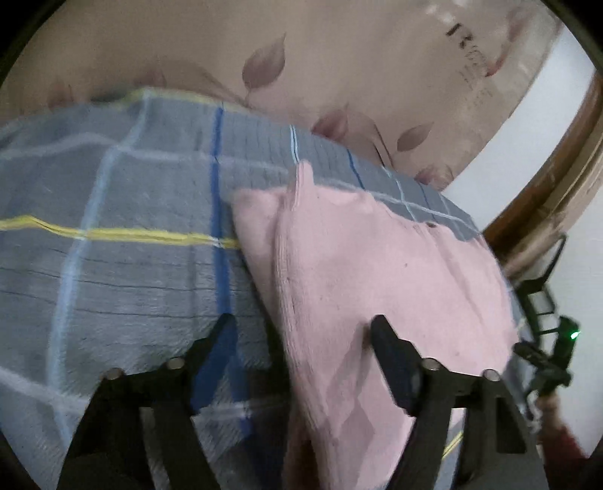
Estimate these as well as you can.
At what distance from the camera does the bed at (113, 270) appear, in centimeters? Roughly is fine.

I'd estimate 11 centimeters.

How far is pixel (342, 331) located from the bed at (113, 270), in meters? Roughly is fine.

Straight line: 0.14 meters.

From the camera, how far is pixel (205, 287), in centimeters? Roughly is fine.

Roughly 13 centimeters.

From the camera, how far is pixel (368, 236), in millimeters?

Close to 185 millimeters.

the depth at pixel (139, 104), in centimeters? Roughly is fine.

Looks like 19 centimeters.

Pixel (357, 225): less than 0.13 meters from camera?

no

